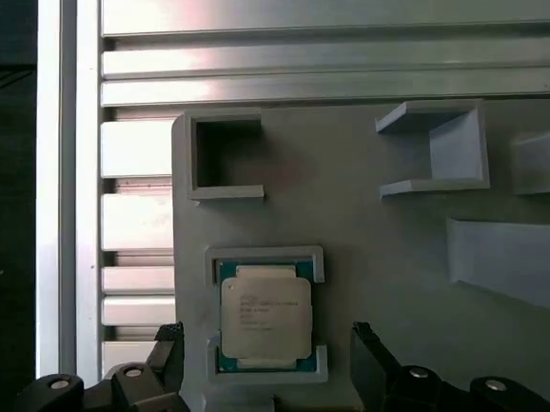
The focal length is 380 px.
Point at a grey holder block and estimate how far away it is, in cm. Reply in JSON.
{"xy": [453, 122], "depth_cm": 17.1}
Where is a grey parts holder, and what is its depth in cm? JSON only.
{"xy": [217, 133], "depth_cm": 18.6}
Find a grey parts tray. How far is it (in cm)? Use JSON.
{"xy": [323, 162], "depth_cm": 19.7}
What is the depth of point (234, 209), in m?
0.197
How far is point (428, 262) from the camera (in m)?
0.192
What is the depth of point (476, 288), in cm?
19.1
